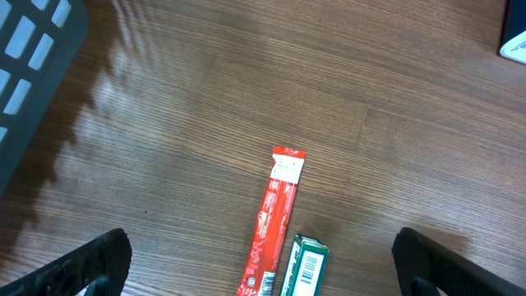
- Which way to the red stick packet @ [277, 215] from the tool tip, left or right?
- right
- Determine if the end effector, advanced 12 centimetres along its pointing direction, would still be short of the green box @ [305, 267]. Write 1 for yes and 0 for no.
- 0
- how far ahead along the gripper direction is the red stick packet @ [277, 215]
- 123 millimetres
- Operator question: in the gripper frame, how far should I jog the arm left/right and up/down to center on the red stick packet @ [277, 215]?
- right 13 millimetres, down 92 millimetres
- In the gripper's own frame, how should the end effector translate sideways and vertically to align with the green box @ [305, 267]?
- right 36 millimetres, down 115 millimetres
